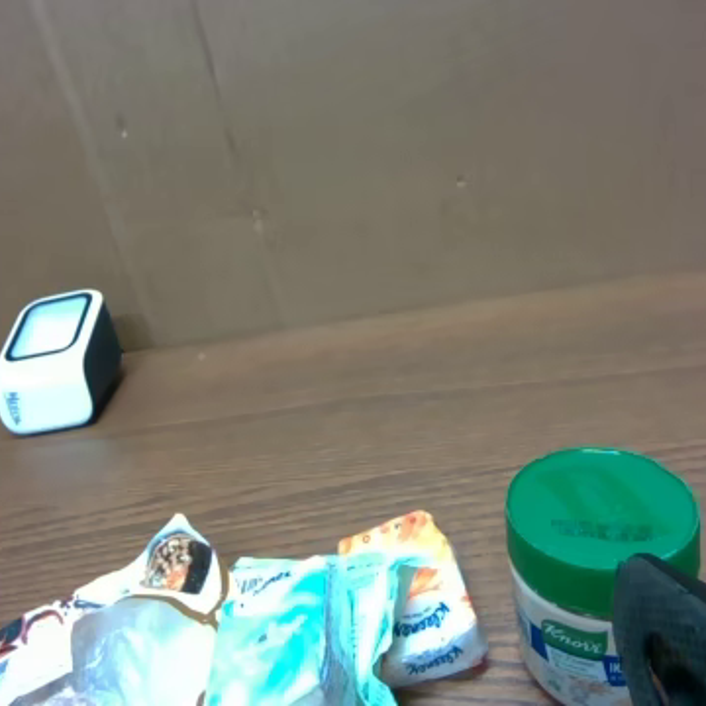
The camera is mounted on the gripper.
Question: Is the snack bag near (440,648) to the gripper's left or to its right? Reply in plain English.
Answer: Compared with the jaws, the snack bag near (440,648) is off to the right.

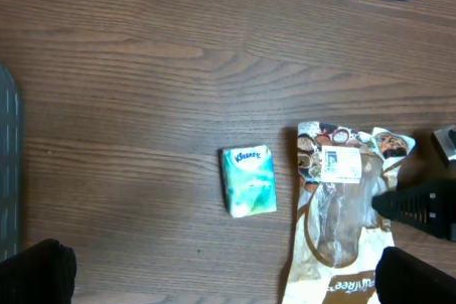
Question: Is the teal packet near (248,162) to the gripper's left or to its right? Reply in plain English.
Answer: Compared with the jaws, the teal packet near (248,162) is off to the right.

